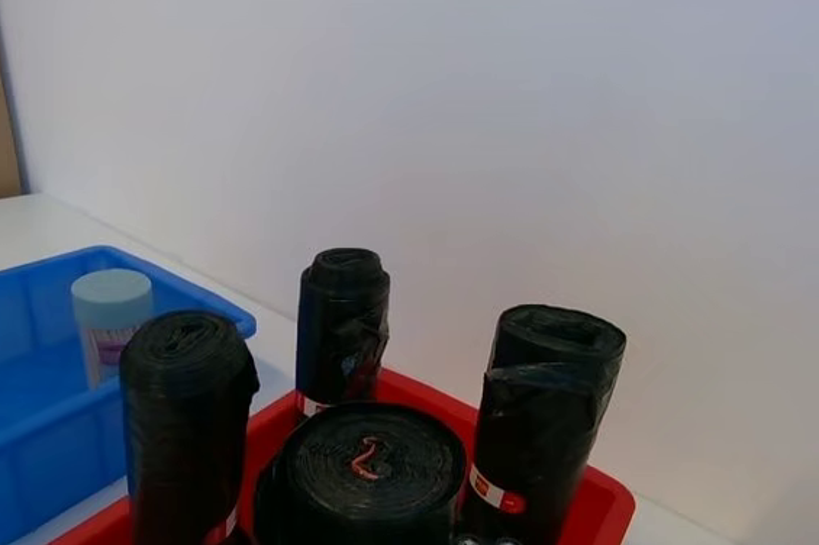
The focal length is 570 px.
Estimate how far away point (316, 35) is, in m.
0.401
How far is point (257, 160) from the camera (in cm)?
48.0
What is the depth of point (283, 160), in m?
0.462
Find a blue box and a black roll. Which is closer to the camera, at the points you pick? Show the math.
Blue box: pixel (5, 439), depth ≈ 26.1 cm
Black roll: pixel (189, 379), depth ≈ 16.5 cm
Compare the depths: 16.5 < 26.1
Answer: black roll
